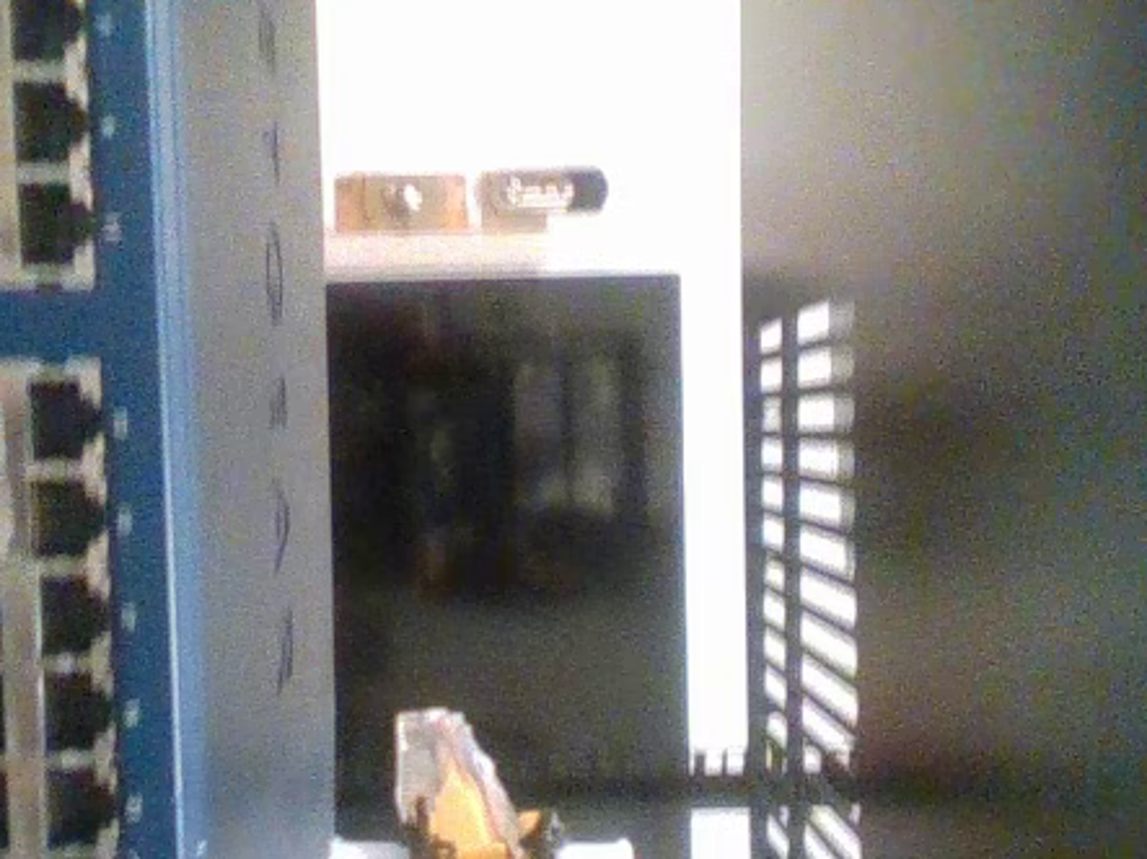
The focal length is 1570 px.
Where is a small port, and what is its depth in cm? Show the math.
Location: (71, 518)
Opposite edges: (68, 479), (68, 554)
Size in the image = 554 − 479 = 75 px
True size ≈ 1.1 cm
Distance = focal length × true size / size in the image = 1570 × 1.1 / 75 = 23.0 cm
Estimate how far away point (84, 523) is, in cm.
22.9
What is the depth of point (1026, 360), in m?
0.33
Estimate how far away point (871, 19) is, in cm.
44.0
